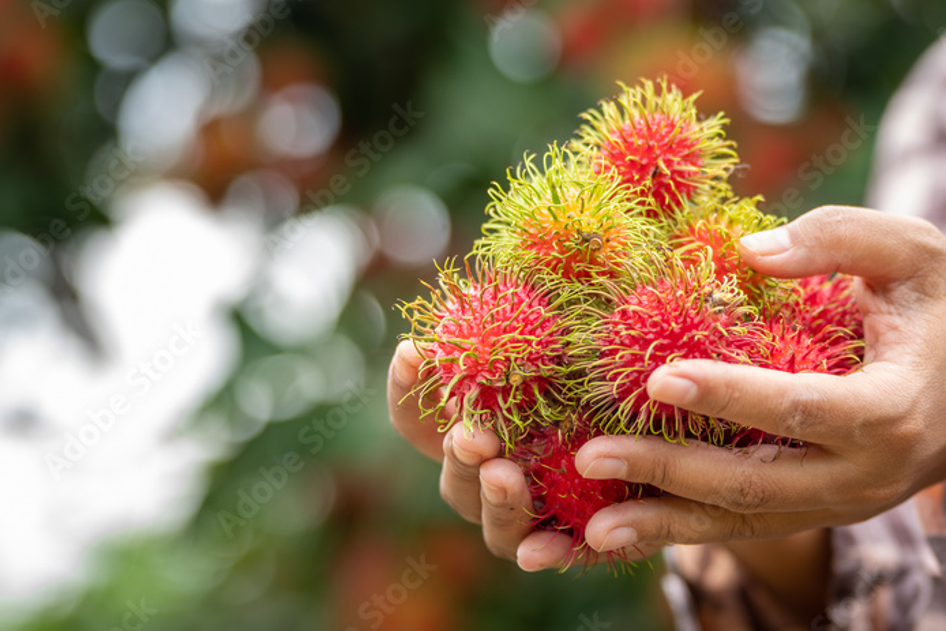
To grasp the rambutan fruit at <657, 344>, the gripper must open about 0.06 m.
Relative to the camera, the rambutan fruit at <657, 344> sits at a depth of 0.44 m.
